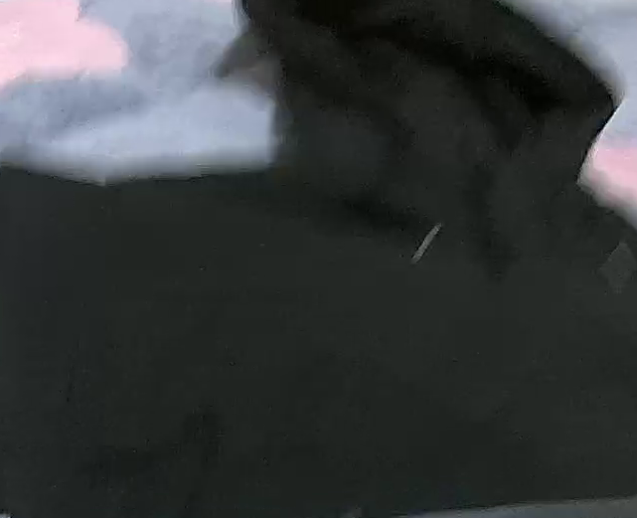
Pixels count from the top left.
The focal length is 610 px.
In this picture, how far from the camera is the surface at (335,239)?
Estimated at 23.0 centimetres.

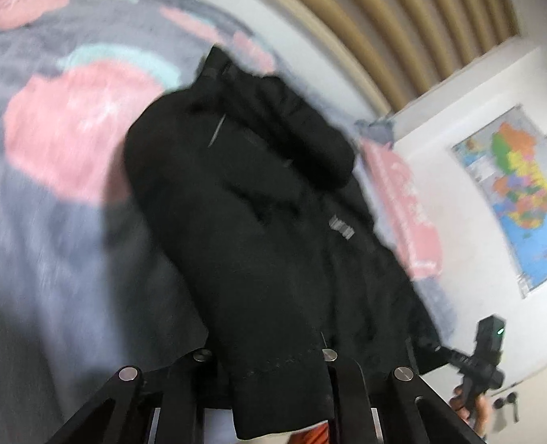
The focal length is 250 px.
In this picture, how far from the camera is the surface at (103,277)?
Estimated at 12.1 centimetres.

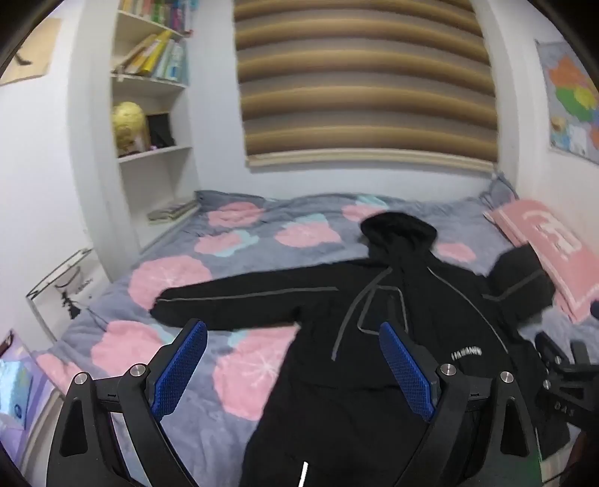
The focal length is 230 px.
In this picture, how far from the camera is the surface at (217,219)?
Estimated at 110.9 centimetres.

